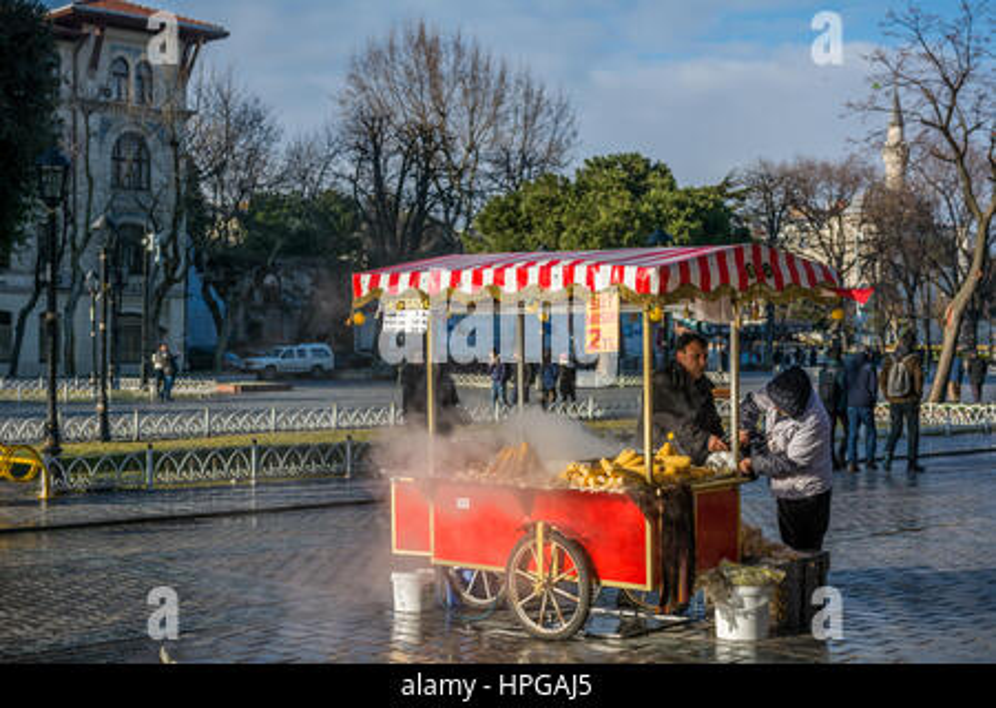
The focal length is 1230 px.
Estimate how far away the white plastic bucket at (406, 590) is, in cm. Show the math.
Edge pixels: (406, 571), (406, 613)
Actual size ≈ 29.9 cm
Apparent size = 613 - 571 = 42 px
Distance from the camera = focal length · actual size / apparent size = 1230 · 29.9 / 42 = 875.6 cm
